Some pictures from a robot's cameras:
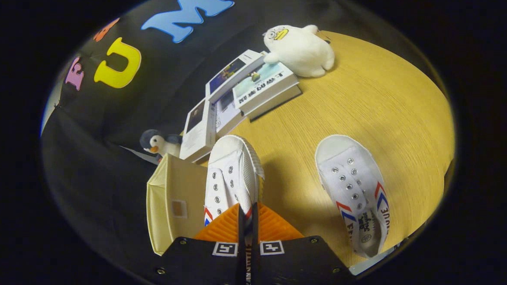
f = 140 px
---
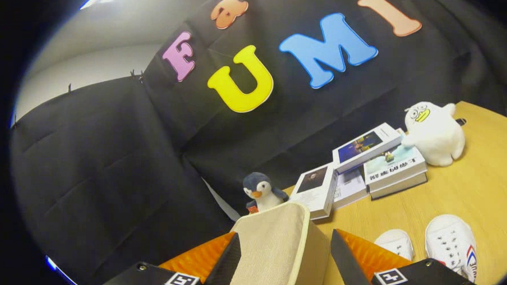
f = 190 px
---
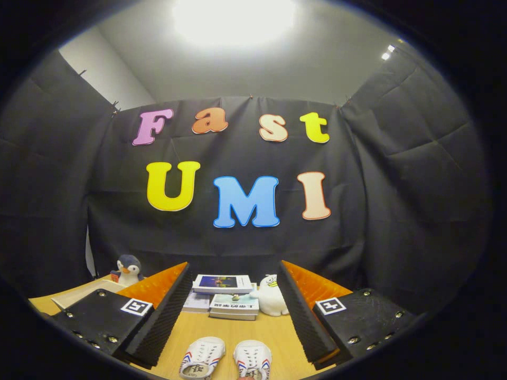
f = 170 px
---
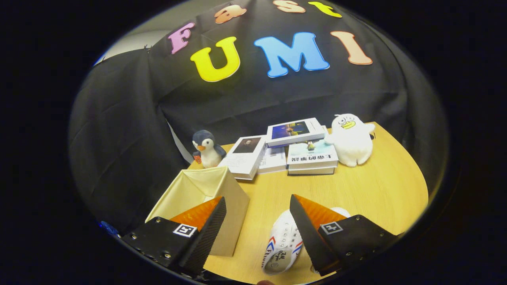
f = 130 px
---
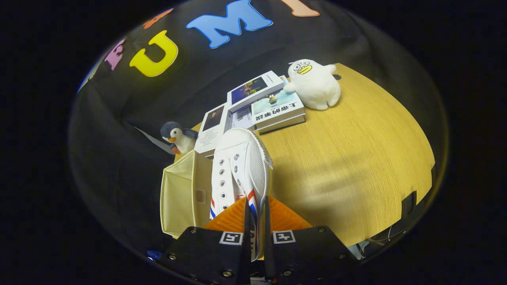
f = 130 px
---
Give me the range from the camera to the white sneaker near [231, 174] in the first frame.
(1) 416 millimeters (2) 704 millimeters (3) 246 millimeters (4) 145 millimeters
(4)
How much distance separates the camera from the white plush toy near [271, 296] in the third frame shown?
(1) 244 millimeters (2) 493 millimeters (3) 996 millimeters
(2)
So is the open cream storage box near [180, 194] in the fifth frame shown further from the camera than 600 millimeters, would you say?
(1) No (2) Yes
(1)
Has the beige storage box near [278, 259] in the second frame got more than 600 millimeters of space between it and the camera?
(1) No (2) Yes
(1)
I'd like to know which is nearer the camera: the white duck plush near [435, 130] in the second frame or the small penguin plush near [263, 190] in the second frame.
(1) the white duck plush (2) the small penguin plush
(1)
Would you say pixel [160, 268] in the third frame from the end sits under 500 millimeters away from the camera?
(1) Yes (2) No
(2)
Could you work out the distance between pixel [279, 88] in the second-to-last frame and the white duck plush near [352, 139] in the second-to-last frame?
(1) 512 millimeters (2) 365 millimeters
(1)
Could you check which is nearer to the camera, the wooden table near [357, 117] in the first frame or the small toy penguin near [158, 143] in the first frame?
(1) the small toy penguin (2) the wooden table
(2)
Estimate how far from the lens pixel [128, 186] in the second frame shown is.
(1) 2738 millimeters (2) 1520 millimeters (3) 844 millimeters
(3)
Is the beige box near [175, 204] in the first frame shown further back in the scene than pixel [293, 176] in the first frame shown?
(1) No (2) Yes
(1)
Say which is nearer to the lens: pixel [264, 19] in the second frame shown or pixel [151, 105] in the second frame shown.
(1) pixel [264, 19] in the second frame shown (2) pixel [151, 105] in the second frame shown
(1)
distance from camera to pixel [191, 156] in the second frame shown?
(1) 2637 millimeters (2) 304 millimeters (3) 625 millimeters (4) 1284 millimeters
(4)
